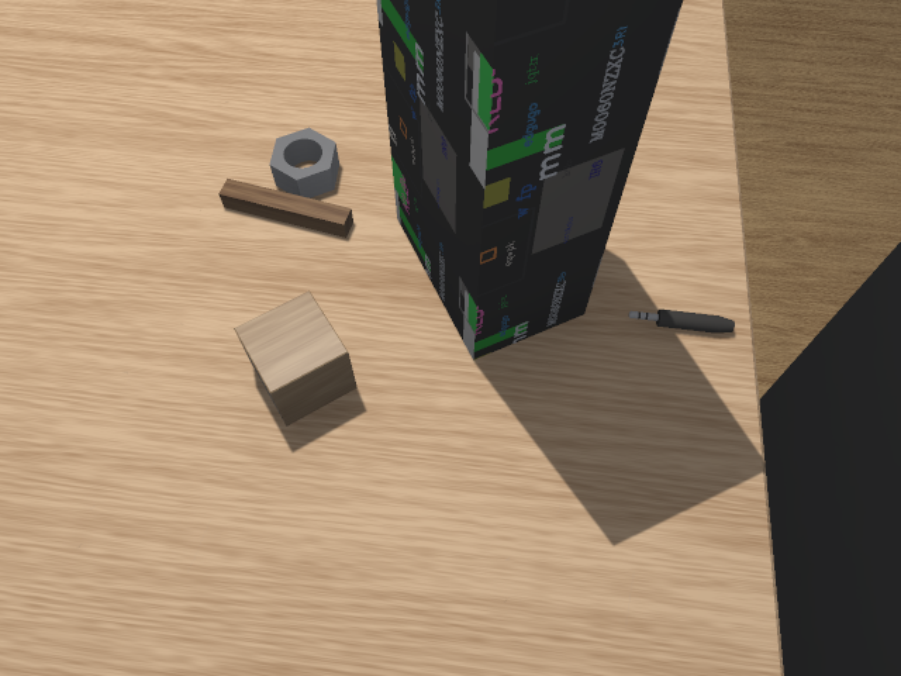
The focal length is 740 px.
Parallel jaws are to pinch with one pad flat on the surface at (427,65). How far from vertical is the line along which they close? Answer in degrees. 90
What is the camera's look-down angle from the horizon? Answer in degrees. 61
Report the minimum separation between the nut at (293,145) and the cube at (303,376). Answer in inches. 3.2
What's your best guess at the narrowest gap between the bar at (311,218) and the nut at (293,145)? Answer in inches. 0.2
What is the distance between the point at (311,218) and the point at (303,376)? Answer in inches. 4.2
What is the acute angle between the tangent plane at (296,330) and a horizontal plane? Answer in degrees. 0
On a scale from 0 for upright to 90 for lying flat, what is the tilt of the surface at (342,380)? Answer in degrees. 0
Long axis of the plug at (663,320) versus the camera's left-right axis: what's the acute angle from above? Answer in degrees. 8
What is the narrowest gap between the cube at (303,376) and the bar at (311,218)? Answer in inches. 2.2
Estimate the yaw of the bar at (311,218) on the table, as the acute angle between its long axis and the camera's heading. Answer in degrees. 74
